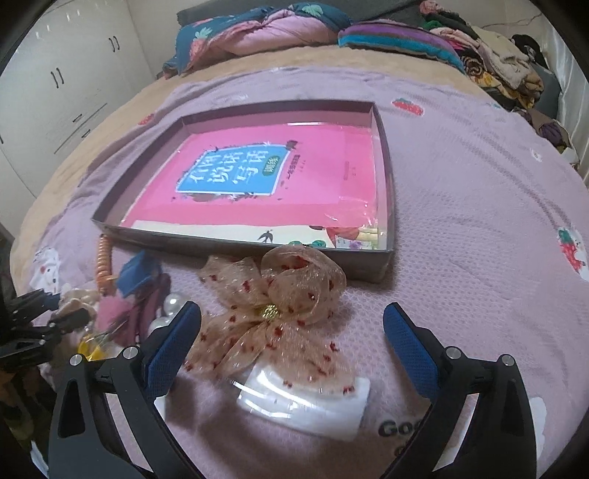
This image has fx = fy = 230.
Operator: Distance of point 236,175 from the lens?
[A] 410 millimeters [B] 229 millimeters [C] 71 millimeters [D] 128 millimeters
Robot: B
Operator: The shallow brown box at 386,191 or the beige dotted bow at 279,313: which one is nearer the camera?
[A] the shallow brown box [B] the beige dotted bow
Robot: B
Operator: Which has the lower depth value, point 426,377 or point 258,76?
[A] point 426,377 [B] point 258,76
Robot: A
